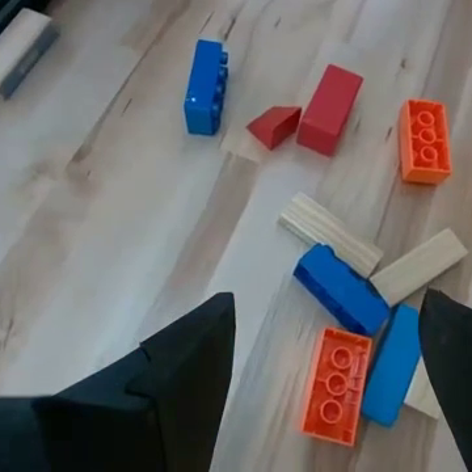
If a wiper moved rightward across the whole photo, which would it pass later, the blue brick at (206, 84) or the red block at (331, 108)?
the red block
Horizontally in the camera view, the space between the red block at (331, 108) and the blue brick at (206, 84) lies on which side of the blue brick at (206, 84), right or left?
right
